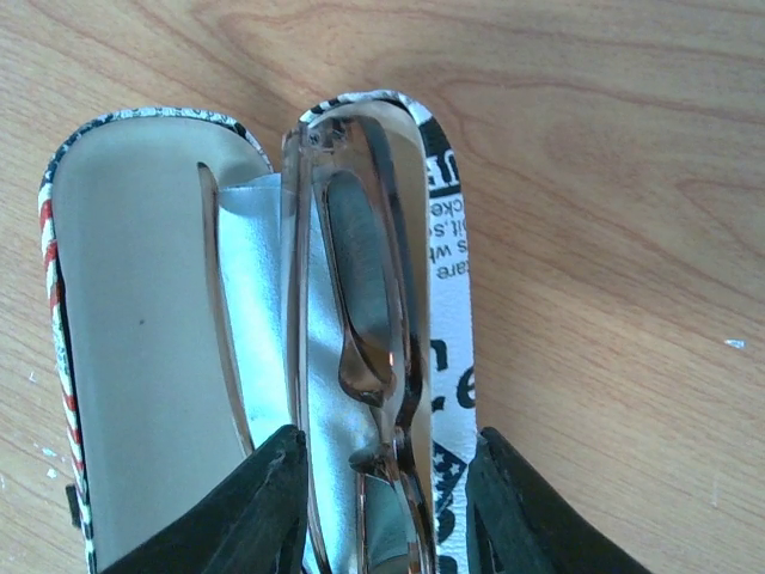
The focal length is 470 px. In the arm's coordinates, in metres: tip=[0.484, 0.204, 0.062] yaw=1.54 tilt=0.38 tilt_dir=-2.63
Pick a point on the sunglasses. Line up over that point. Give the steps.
Sunglasses: pixel (371, 323)
Where the gripper would land: (396, 427)
Gap right in the picture ~ -0.009 m
Gap up in the picture ~ 0.021 m
Picture right, in the arm's axes = (cos(yaw), sin(yaw)) = (cos(1.54), sin(1.54)) = (0.031, 1.000)
Picture up, in the arm's axes = (-sin(yaw), cos(yaw)) = (-1.000, 0.031)
Move = gap right * picture right + gap up * picture up = -0.009 * (0.031, 1.000) + 0.021 * (-1.000, 0.031) = (-0.021, -0.008) m
Target = tip + move = (0.484, 0.204) + (-0.021, -0.008) = (0.463, 0.196) m
Distance to move = sqrt((-0.021)**2 + (-0.008)**2) = 0.022 m
Lined up already (within 0.02 m)? 0.022 >= 0.02, so no
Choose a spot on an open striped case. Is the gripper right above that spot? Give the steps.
Open striped case: pixel (445, 300)
Where the gripper would land: (396, 427)
Gap right in the picture ~ 0.010 m
Gap up in the picture ~ 0.029 m
Picture right, in the arm's axes = (cos(yaw), sin(yaw)) = (cos(1.54), sin(1.54)) = (0.031, 1.000)
Picture up, in the arm's axes = (-sin(yaw), cos(yaw)) = (-1.000, 0.031)
Move = gap right * picture right + gap up * picture up = 0.010 * (0.031, 1.000) + 0.029 * (-1.000, 0.031) = (-0.029, 0.011) m
Target = tip + move = (0.484, 0.204) + (-0.029, 0.011) = (0.455, 0.215) m
Distance to move = sqrt((-0.029)**2 + 0.011**2) = 0.031 m
Lined up (within 0.02 m)? 0.031 >= 0.02, so no
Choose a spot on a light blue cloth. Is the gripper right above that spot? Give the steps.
Light blue cloth: pixel (257, 300)
Where the gripper would land: (396, 427)
Gap right in the picture ~ -0.040 m
Gap up in the picture ~ 0.025 m
Picture right, in the arm's axes = (cos(yaw), sin(yaw)) = (cos(1.54), sin(1.54)) = (0.031, 1.000)
Picture up, in the arm's axes = (-sin(yaw), cos(yaw)) = (-1.000, 0.031)
Move = gap right * picture right + gap up * picture up = -0.040 * (0.031, 1.000) + 0.025 * (-1.000, 0.031) = (-0.026, -0.039) m
Target = tip + move = (0.484, 0.204) + (-0.026, -0.039) = (0.458, 0.165) m
Distance to move = sqrt((-0.026)**2 + (-0.039)**2) = 0.047 m
Lined up (within 0.02 m)? 0.047 >= 0.02, so no
